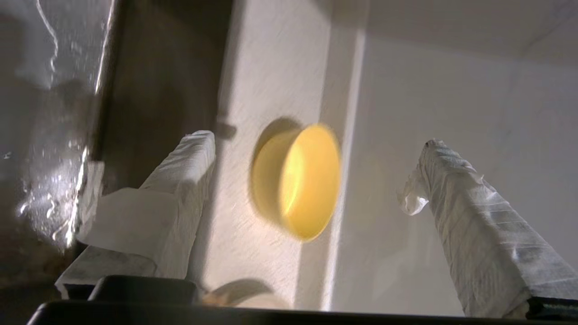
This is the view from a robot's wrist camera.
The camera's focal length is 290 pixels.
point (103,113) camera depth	38.0cm
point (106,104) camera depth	38.0cm
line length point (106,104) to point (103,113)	1.3cm
